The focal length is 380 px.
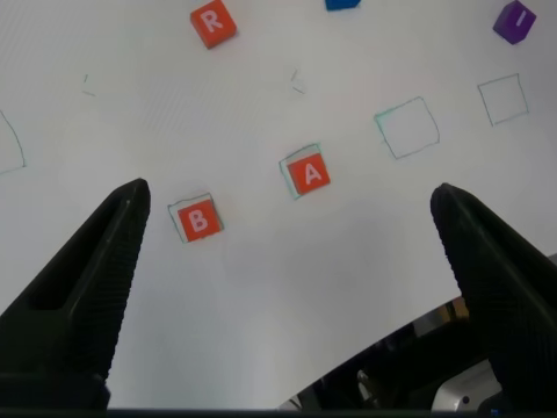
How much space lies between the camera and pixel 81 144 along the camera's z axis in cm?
31.2

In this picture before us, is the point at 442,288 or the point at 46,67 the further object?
the point at 442,288

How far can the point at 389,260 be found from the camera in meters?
0.383

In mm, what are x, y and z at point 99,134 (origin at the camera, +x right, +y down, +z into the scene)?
(-155, -65, 315)

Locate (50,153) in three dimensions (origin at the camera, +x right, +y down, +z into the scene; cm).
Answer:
(-19.3, -4.7, 30.6)

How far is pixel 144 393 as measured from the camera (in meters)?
0.330

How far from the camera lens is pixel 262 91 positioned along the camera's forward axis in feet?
1.138

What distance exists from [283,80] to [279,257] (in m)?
0.166

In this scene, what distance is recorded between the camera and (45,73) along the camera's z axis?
0.304m

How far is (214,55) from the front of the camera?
33.6cm

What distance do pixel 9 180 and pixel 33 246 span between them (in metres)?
0.058

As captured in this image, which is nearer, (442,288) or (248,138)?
(248,138)

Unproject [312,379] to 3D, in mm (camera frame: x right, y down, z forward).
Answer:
(33, 166, 367)

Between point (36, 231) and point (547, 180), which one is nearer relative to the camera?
point (36, 231)

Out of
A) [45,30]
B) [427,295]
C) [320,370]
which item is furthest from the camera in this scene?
[427,295]

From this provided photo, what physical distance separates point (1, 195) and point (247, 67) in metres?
0.239

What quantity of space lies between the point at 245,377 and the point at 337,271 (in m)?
0.133

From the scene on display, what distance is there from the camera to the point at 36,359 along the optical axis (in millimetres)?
65

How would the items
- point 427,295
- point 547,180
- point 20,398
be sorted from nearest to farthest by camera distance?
1. point 20,398
2. point 427,295
3. point 547,180

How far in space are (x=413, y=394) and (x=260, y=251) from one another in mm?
225

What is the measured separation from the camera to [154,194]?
0.327 meters

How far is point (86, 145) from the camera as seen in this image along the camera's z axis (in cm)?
31.3

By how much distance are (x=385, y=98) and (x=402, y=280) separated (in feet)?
0.602
